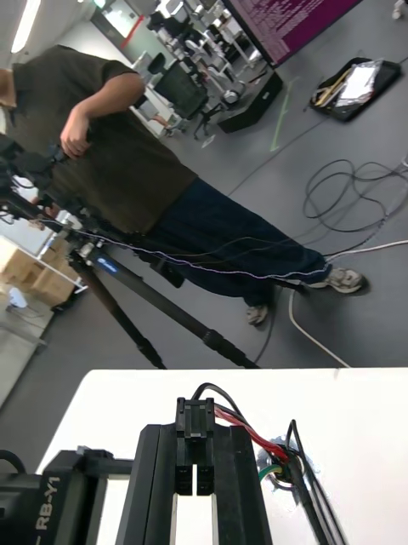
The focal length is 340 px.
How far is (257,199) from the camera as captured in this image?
2.263 m

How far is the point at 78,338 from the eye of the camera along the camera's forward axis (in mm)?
3606

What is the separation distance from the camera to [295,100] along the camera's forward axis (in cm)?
271.3

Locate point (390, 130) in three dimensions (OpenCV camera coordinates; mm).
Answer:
(941, -702, 1627)

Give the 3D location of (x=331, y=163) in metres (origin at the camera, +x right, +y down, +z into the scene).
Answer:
(0.730, -0.606, 1.842)

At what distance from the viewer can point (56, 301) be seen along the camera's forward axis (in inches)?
181.27

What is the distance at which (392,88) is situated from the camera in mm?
1811

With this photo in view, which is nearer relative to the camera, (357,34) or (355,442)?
(355,442)

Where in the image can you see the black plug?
(193,413)

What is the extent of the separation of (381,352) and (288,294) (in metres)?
0.557

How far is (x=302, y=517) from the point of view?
382 millimetres

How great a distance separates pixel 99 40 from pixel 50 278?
11.605 ft

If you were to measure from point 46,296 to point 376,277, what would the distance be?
4.300 m

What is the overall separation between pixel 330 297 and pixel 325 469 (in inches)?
40.91

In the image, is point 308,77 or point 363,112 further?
point 308,77

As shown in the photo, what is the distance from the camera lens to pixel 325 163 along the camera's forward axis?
1887 mm

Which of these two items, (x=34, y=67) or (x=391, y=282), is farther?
(x=391, y=282)

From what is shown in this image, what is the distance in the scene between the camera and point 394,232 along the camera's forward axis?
1.272 meters
